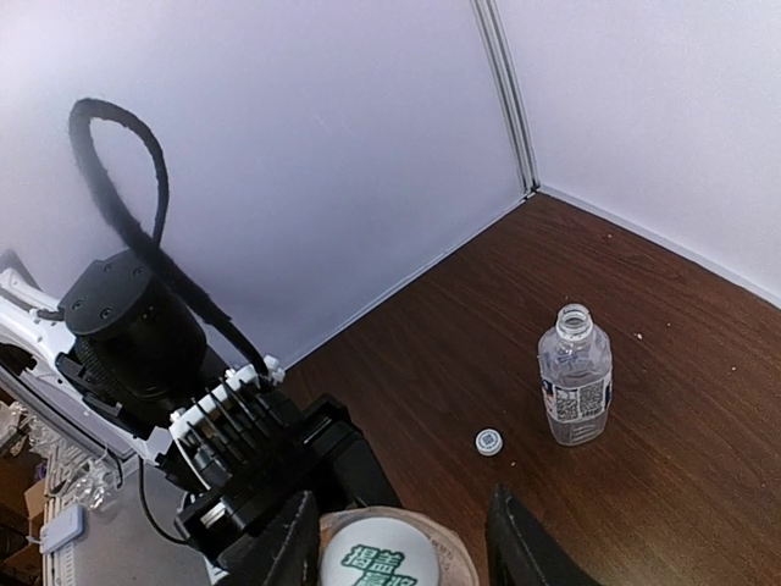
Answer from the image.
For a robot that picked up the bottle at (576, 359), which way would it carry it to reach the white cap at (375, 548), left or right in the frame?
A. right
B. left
B
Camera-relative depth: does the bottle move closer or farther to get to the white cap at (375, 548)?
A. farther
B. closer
B
